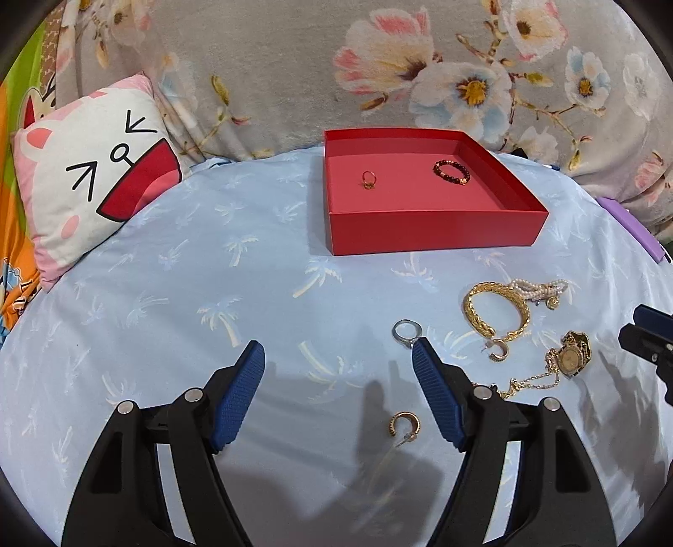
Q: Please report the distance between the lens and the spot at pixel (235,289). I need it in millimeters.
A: 211 millimeters from the camera.
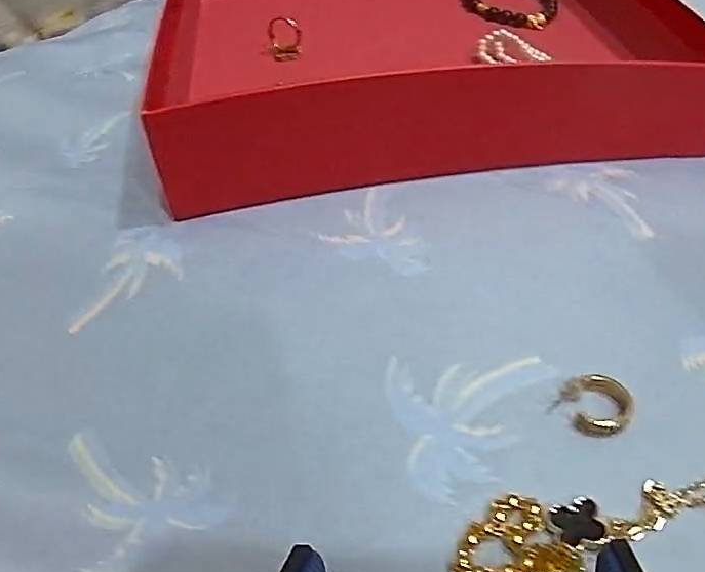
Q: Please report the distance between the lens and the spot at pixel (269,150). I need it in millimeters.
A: 216 millimeters from the camera.
